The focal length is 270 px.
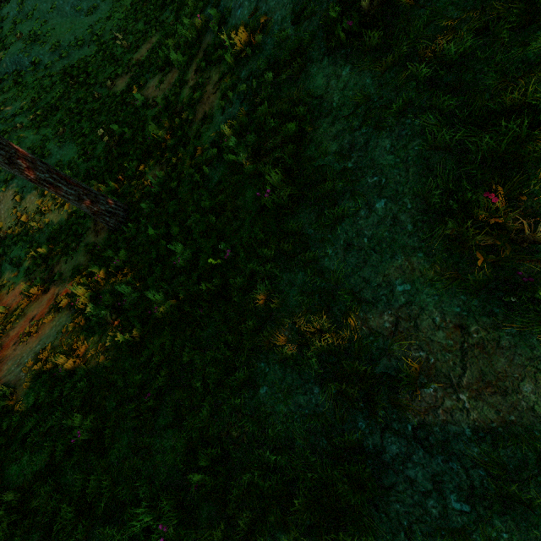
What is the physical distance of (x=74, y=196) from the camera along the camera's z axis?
23.2ft

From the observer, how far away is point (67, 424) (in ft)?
13.0

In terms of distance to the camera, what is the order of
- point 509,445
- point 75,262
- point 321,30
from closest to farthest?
point 509,445
point 321,30
point 75,262

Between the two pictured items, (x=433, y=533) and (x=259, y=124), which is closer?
(x=433, y=533)

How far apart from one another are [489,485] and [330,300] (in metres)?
2.00

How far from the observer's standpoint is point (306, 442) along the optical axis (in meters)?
2.97

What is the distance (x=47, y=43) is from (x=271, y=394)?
21.9 m

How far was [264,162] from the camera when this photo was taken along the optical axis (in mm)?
4191

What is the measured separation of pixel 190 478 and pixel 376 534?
1981 mm

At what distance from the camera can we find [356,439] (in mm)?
2762

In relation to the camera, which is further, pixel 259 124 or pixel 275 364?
pixel 259 124

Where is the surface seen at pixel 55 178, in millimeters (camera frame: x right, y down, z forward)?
(-5331, -2273, 6703)

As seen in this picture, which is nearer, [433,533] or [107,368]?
[433,533]

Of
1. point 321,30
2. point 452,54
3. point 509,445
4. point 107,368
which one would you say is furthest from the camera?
point 107,368

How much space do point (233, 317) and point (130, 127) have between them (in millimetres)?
10254

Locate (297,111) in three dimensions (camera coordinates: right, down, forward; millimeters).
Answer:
(375, -2243, 3809)

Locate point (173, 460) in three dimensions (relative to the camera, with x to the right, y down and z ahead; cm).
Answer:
(-124, 243, 347)

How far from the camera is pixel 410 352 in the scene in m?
2.63

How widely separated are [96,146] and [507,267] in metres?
13.7

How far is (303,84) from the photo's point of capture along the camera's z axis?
12.9 feet

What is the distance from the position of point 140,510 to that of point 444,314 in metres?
3.91

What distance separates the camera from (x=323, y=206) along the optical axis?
3.42 meters

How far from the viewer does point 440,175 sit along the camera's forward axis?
266 cm
